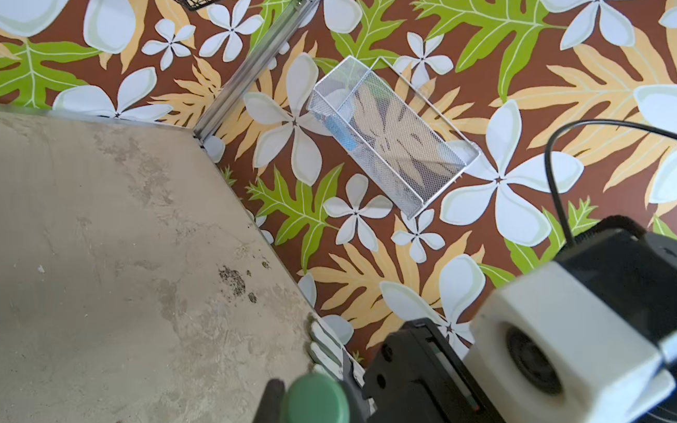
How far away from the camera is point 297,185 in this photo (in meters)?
0.777

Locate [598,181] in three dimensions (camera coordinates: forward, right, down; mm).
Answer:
(593, 406, -45)

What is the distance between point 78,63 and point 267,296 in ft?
1.506

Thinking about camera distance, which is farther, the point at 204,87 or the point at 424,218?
the point at 204,87

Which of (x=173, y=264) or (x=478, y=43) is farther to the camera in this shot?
(x=478, y=43)

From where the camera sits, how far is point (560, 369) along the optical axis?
87 millimetres

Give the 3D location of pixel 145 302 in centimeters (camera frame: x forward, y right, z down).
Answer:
(42.2, -24.6, 10.8)

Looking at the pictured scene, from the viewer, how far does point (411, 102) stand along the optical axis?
0.675 m

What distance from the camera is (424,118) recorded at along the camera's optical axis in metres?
0.669

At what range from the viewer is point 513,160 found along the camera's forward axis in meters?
0.629

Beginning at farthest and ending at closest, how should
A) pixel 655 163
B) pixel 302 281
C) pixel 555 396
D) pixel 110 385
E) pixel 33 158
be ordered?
pixel 302 281 → pixel 655 163 → pixel 33 158 → pixel 110 385 → pixel 555 396

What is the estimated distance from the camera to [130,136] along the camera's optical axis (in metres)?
0.587

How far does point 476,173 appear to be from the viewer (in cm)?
65.0

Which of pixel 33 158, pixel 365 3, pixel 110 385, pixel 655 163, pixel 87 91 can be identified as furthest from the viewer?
pixel 365 3

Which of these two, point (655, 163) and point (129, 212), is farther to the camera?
point (655, 163)

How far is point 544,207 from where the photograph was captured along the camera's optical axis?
621 mm

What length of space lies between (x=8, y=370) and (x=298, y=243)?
0.550 meters

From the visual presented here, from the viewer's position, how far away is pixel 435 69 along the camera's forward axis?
65.5 centimetres

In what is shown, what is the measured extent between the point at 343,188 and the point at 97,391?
526mm

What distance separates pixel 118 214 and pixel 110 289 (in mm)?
118

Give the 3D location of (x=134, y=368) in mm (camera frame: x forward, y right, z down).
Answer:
(366, -225, 162)

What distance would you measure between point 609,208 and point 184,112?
811 mm

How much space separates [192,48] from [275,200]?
0.339 meters
